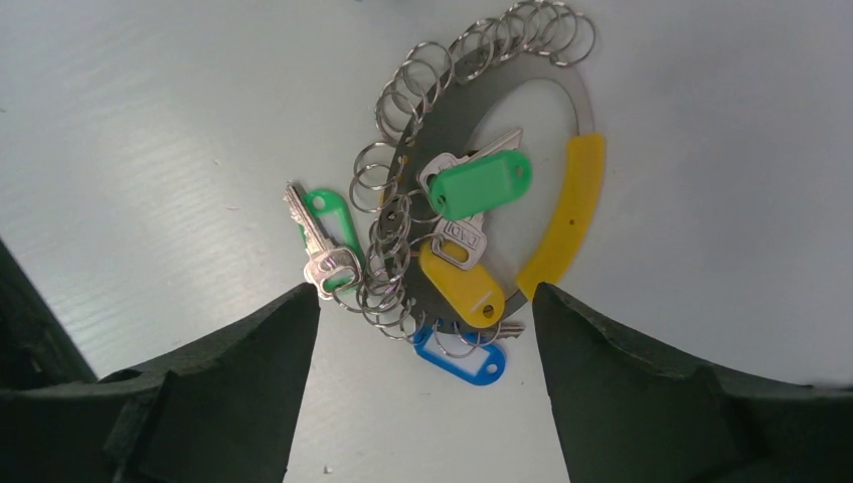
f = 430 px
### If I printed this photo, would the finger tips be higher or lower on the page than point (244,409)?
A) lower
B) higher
B

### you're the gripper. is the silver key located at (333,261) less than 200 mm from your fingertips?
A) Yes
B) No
A

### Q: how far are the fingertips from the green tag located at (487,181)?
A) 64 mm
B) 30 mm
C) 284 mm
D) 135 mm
A

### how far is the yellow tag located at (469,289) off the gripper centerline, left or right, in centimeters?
1.9 cm to the right

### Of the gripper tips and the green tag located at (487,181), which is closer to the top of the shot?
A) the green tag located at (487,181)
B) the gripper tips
A

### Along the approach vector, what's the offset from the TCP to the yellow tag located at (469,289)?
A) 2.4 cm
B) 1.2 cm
A

